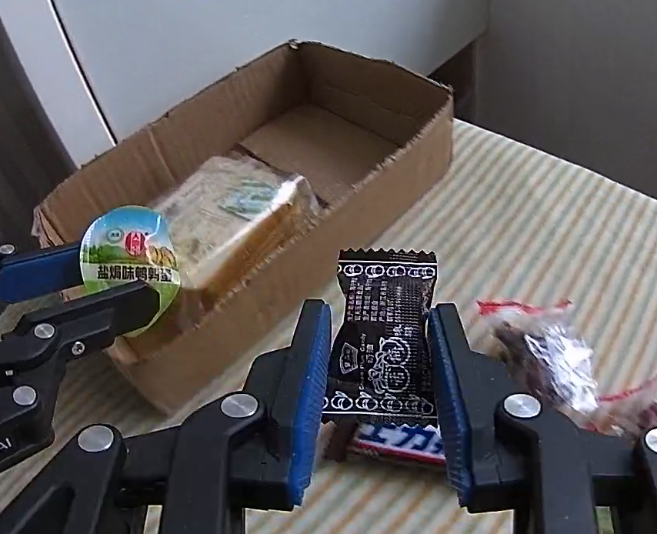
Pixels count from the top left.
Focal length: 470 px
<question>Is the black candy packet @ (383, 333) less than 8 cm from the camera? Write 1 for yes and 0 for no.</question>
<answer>0</answer>
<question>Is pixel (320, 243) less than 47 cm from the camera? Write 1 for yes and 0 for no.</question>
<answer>1</answer>
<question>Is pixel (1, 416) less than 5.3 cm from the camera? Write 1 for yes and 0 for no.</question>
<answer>0</answer>
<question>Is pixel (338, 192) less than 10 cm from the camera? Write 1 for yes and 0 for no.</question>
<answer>0</answer>
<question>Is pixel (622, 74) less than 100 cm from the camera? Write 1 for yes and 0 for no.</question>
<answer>1</answer>
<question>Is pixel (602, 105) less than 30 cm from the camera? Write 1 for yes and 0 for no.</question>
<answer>0</answer>
